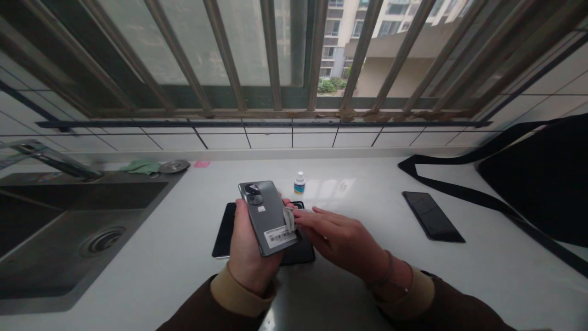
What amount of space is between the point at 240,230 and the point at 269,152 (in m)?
0.375

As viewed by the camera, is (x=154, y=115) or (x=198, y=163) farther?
(x=198, y=163)

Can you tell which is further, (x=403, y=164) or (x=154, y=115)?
(x=403, y=164)

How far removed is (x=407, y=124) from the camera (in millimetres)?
481

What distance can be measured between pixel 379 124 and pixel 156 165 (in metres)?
0.748

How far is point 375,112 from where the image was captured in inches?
17.69

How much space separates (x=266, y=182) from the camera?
312mm

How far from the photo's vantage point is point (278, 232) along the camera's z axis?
0.778 feet

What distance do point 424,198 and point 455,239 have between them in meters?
0.135

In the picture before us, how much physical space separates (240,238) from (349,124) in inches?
18.66

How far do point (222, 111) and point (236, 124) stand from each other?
2.22 inches

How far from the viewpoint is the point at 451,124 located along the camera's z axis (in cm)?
49.4

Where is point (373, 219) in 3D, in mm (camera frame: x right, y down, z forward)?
(192, 181, 379)

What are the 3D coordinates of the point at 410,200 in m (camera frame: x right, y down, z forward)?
(0.316, 0.130, 0.414)

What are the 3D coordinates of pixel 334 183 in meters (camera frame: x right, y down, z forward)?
(0.115, 0.074, 0.473)

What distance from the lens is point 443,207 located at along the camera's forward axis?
39.3 cm

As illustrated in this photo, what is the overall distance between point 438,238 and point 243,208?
426mm

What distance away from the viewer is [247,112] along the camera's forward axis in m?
0.427

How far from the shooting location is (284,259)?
0.283 m

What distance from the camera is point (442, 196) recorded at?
0.427 meters
